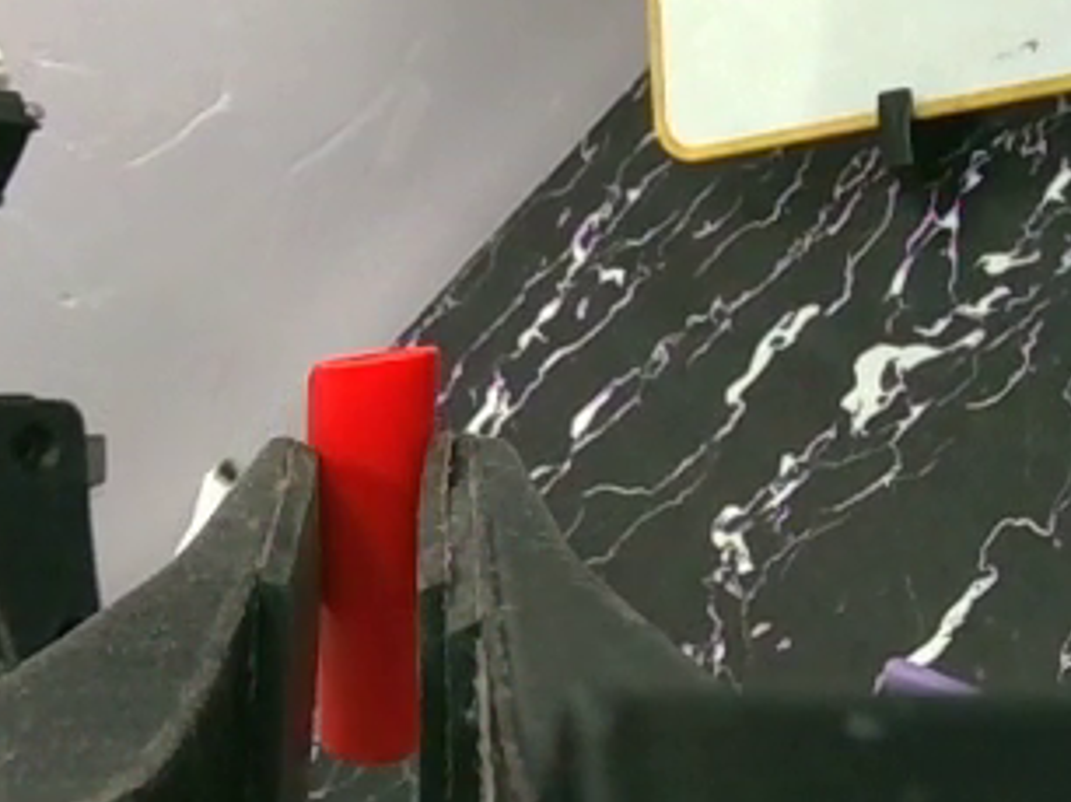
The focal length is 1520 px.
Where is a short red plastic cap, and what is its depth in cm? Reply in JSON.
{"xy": [372, 397], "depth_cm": 14.1}
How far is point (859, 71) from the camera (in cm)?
60.8
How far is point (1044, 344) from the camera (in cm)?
52.1
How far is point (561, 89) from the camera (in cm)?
78.4
